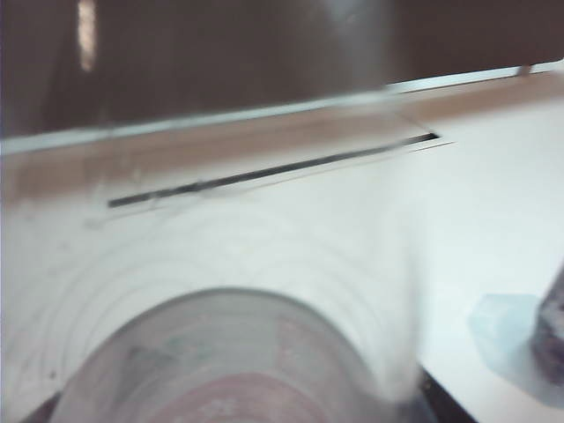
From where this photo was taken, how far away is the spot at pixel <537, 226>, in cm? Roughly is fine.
35 cm
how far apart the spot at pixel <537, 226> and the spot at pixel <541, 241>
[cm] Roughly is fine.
2 cm
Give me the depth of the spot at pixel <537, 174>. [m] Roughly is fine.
0.43 m
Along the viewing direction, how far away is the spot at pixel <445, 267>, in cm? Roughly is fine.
31 cm
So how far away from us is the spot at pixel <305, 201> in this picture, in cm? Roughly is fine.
37 cm
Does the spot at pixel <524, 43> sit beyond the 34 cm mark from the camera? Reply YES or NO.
YES
